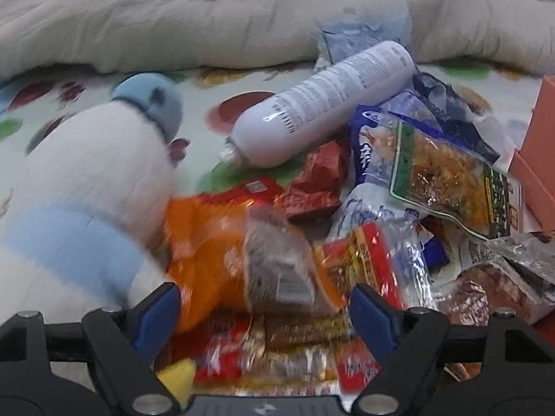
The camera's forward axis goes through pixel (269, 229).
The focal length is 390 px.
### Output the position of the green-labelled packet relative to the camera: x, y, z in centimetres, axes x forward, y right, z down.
28.1, 13.5, -1.8

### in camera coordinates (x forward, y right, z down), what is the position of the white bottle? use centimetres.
33.6, 2.5, -7.3

